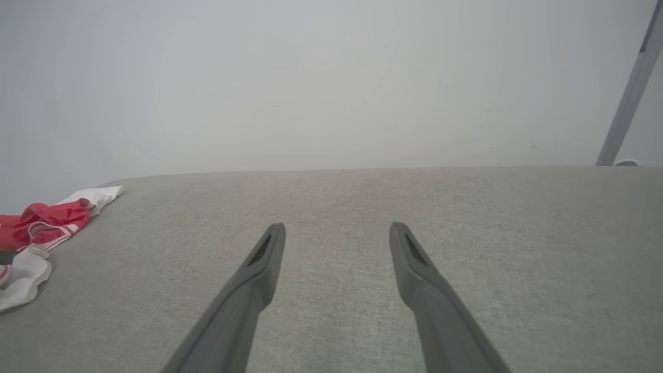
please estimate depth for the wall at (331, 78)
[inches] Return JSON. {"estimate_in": 15.9}
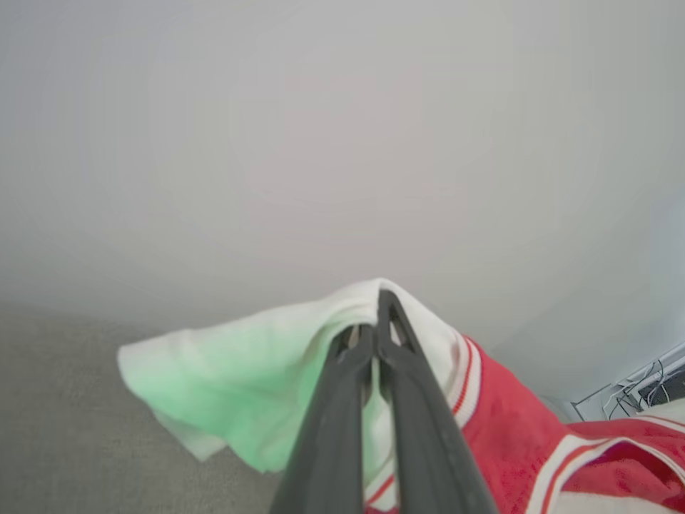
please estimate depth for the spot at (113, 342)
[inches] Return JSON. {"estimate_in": 11.2}
